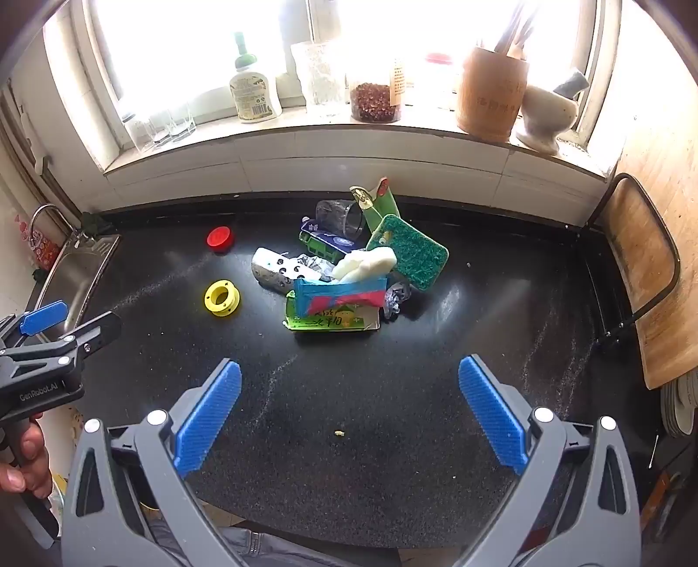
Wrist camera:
Let me know the depth of pixel (481, 140).
A) 61.0 cm
B) 31.8 cm

B)

Let me know the depth of pixel (211, 87).
A) 224.2 cm
B) 35.0 cm
C) 65.0 cm
D) 120.7 cm

B)

Let me know the depth of pixel (403, 491).
A) 24.6 cm
B) 49.8 cm

A)

Let me know the depth of pixel (468, 317).
A) 18.2 cm
B) 36.0 cm
C) 71.2 cm
D) 9.2 cm

B)

Let me know the depth of pixel (191, 298).
A) 21.7 cm
B) 40.5 cm
C) 11.6 cm
D) 75.7 cm

B)

Let me know the depth of pixel (165, 151).
A) 27.1 cm
B) 19.2 cm
C) 38.4 cm
D) 54.3 cm

C)

